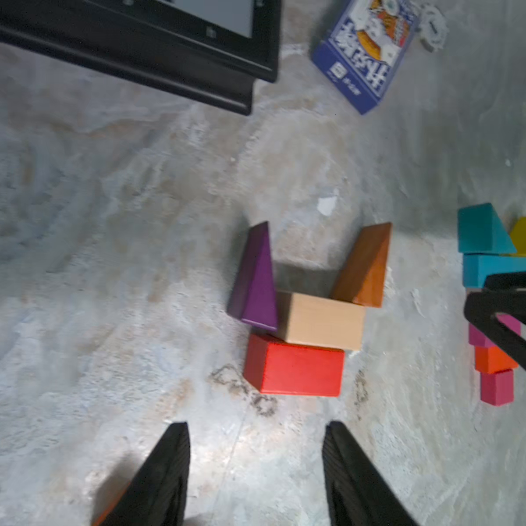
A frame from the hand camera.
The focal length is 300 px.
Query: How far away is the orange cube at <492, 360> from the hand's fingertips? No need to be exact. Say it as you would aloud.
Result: Thirty centimetres
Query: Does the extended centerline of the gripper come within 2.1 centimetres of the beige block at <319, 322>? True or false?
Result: False
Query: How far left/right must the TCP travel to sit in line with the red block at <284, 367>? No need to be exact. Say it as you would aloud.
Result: Right: two centimetres
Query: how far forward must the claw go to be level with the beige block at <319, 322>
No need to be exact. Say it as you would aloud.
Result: Nine centimetres
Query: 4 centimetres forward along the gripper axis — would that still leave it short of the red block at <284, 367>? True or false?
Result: True
